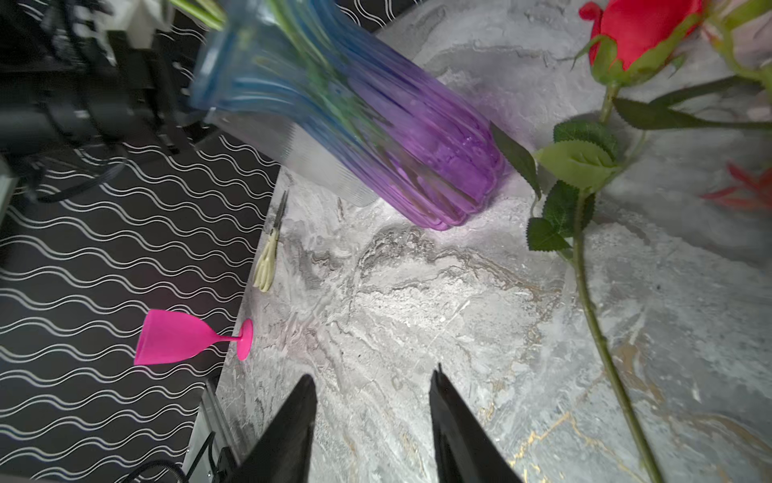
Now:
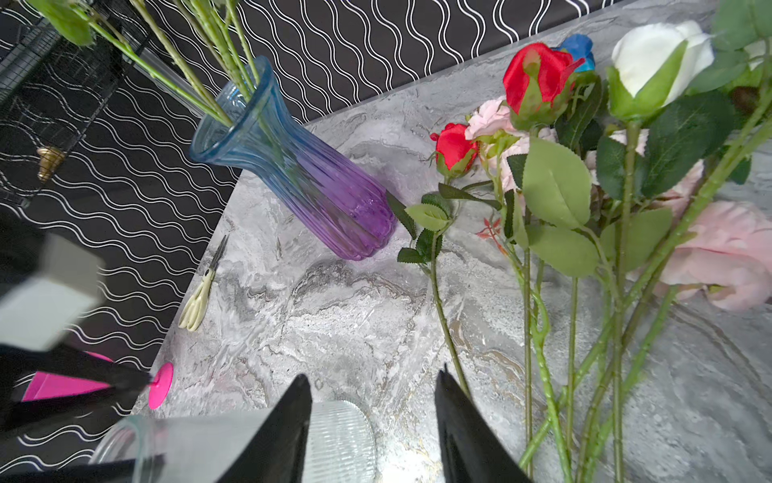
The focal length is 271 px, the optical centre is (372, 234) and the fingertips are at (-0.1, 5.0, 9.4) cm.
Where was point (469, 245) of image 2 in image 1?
[657, 212]
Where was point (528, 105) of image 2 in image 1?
out of view
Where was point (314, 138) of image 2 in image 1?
[376, 44]
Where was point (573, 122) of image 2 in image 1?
out of view
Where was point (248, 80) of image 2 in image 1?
out of view
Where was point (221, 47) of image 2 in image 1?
out of view
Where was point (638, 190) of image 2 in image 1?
out of view
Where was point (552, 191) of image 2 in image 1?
out of view
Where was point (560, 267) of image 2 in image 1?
out of view
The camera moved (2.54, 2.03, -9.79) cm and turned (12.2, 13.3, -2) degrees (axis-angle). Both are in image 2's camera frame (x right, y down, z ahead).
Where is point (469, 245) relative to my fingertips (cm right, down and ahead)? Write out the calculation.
Match in image 1: (657, 212)
Lens distortion: small
Without the rotation = (657, 212) rotated by (-12.2, -13.3, 2) degrees = (550, 276)
Disparity in x = 550 − 469 = 81 px
Pixels from centre = 550 − 372 = 178 px
Depth = (focal length × move right − pixels from centre × move ahead) / disparity = (271 × 2.54 − 178 × (-9.79)) / 81 = (688.34 − (-1742.62)) / 81 = 2430.96 / 81 = 30.0 cm
Right of the camera = (x − centre x) × depth / focal length = (469 − 372) × 30.0 / 271 = 10.7 cm
Down from the camera = (y − centre y) × depth / focal length = (245 − 234) × 30.0 / 271 = 1.2 cm
From the fingertips = (right, down, depth) − fingertips = (10.7, 1.2, 30.0) − (-0.1, 5.0, 9.4) = (10.8, -3.8, 20.6) cm
Would closing now pinch that exact spot? no
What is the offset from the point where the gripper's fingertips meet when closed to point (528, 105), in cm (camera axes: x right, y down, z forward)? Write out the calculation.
Match in image 1: out of view, so can't triangulate
Depth by eye ≈ 22.0 cm
Right of the camera ≈ 12.7 cm
Down from the camera ≈ -9.8 cm
From the fingertips = (right, down, depth) − fingertips = (12.7, -9.8, 22.0) − (-0.1, 5.0, 9.4) = (12.8, -14.8, 12.6) cm
Would closing now pinch that exact spot? no
